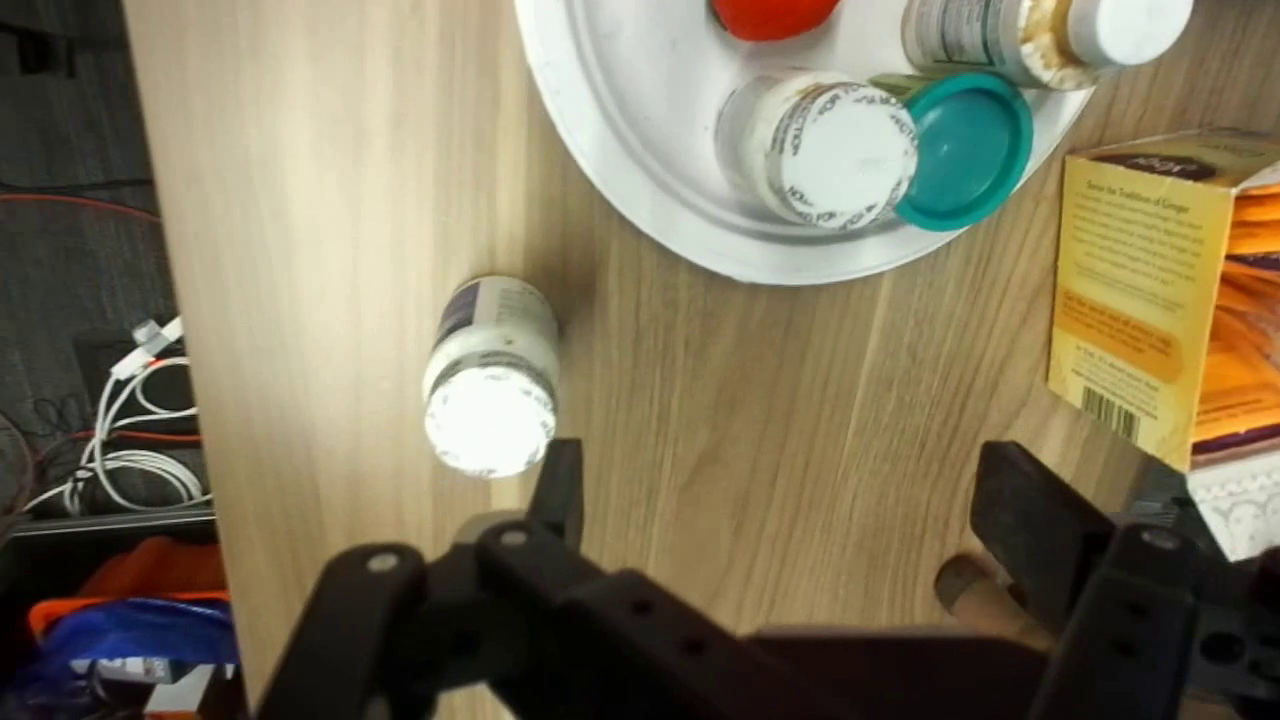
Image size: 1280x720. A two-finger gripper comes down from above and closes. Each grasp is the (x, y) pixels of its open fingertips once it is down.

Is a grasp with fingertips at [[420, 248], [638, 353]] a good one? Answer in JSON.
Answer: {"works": false, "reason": "slips"}

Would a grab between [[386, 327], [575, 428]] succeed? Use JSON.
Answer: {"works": true}

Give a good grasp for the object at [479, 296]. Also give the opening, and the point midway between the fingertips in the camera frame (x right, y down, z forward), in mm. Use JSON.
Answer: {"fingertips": [[393, 362], [587, 386]], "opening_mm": 65, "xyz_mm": [-52, 4, 251]}

